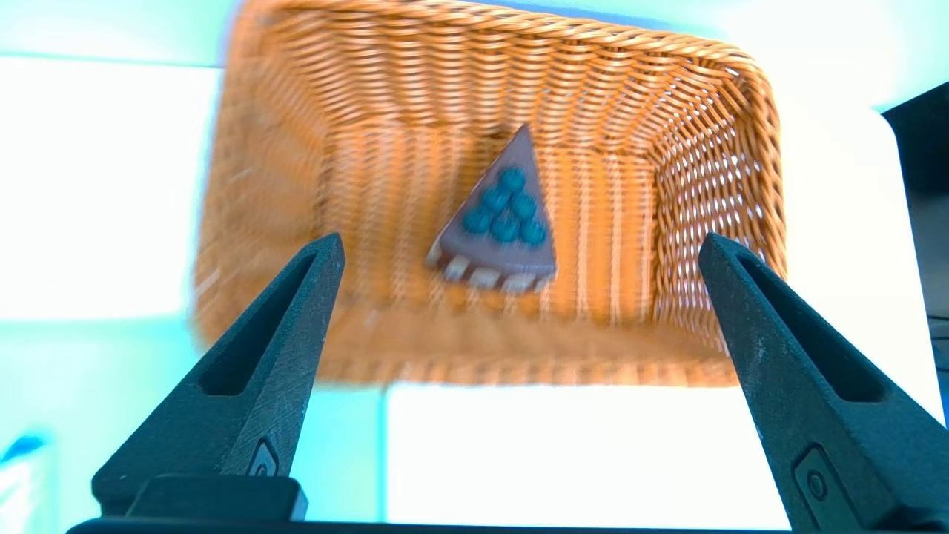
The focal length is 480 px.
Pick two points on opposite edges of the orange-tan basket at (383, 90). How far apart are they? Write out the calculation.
Actual span ≈ 28.9 cm
Edges: (207, 188), (780, 196)
Span in the image = √((780 - 207)² + (196 - 188)²) = 573 px
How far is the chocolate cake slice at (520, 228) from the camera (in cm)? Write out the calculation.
Actual span ≈ 5.6 cm
Edges: (472, 192), (553, 252)
Span in the image = √((553 - 472)² + (252 - 192)²) = 101 px
Distance from the camera = focal length · actual span / span in the image = 480 · 5.6 / 101 = 26.6 cm
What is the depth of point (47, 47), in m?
0.297
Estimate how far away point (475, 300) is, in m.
0.308
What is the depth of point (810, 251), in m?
0.362
